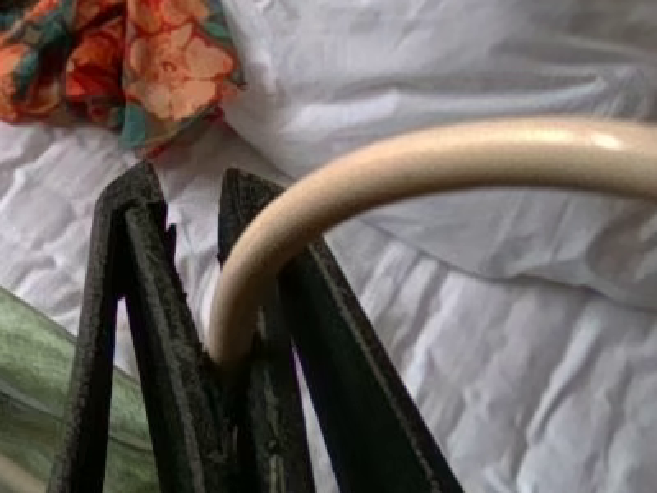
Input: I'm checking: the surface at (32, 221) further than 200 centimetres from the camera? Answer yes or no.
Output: No
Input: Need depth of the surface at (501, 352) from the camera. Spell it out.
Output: Ninety-nine centimetres
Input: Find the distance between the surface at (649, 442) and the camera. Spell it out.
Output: Ninety-nine centimetres
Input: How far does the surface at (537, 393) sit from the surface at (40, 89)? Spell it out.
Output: Fifty-one centimetres
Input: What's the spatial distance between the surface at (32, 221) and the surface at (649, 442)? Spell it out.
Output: Fifty-seven centimetres
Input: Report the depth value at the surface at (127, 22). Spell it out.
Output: Ninety-two centimetres
